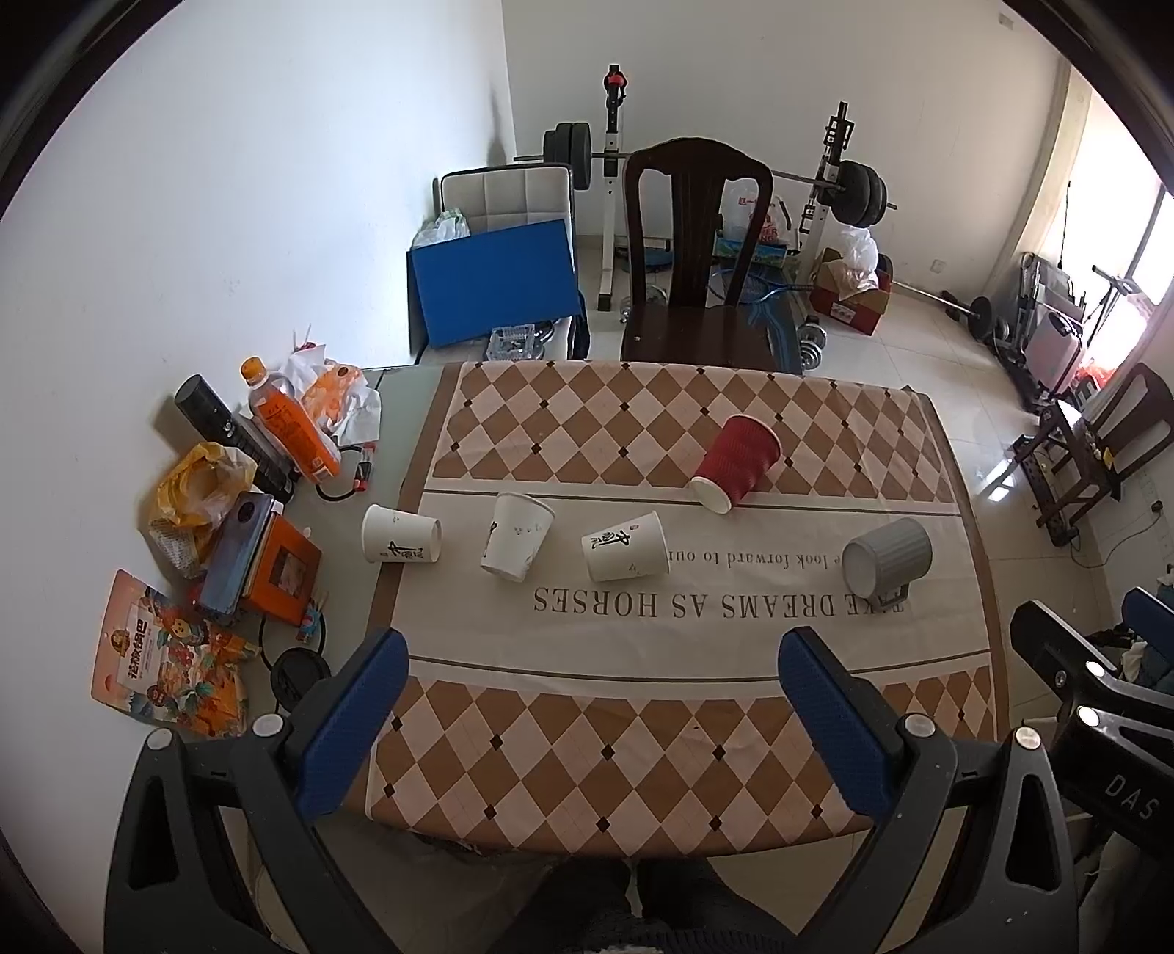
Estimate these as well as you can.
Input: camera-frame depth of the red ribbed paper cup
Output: 21.1 inches
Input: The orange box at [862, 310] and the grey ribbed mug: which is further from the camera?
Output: the orange box
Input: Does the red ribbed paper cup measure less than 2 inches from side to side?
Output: no
